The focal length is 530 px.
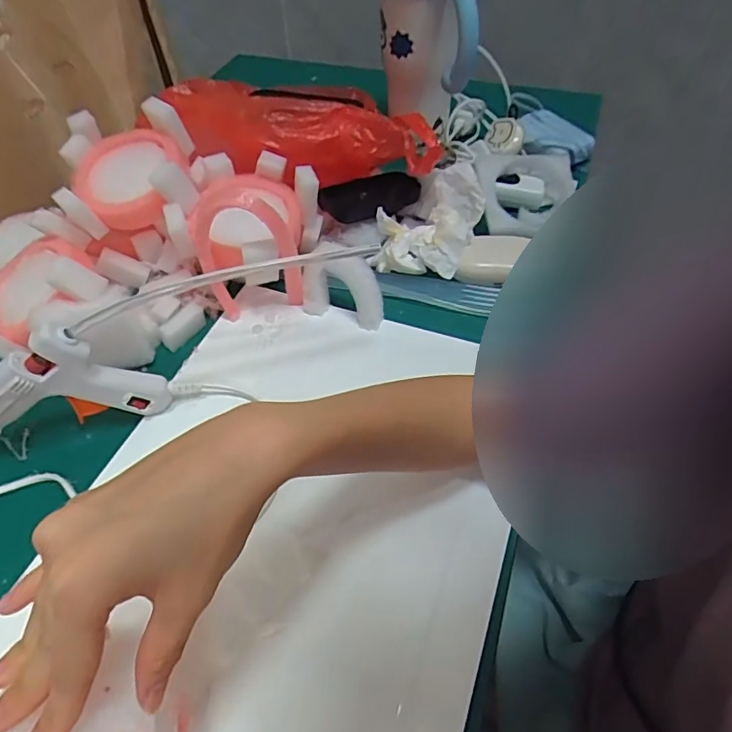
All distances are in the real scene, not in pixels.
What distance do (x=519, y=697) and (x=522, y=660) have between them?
0.03 meters

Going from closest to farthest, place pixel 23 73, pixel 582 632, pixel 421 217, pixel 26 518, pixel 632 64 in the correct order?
pixel 26 518
pixel 582 632
pixel 421 217
pixel 23 73
pixel 632 64

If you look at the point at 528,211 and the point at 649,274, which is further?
the point at 649,274

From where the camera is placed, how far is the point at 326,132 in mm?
536

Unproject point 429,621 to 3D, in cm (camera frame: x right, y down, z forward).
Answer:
(4.0, 16.1, 33.4)

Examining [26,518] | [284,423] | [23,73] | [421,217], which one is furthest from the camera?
[23,73]

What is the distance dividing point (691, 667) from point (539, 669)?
202mm

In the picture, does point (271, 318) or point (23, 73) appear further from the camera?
point (23, 73)

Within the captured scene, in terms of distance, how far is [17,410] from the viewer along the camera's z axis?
38.5 cm

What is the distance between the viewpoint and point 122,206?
18.04 inches

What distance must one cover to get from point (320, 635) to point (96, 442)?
0.24 metres

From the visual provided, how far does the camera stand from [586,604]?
18.45 inches

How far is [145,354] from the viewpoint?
47.2cm

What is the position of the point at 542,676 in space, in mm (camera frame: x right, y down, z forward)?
(155, 273, 466)

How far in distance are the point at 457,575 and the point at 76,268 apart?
377mm

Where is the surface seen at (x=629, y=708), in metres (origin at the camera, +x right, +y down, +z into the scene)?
(0.198, 0.257, 0.396)

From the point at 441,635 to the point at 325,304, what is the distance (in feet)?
0.95

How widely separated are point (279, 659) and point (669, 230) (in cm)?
112.9

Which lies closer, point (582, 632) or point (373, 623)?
point (373, 623)

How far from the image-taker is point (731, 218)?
107.9cm

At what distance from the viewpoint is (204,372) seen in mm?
460

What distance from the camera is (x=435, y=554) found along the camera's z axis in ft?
1.17

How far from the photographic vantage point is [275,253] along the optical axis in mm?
440
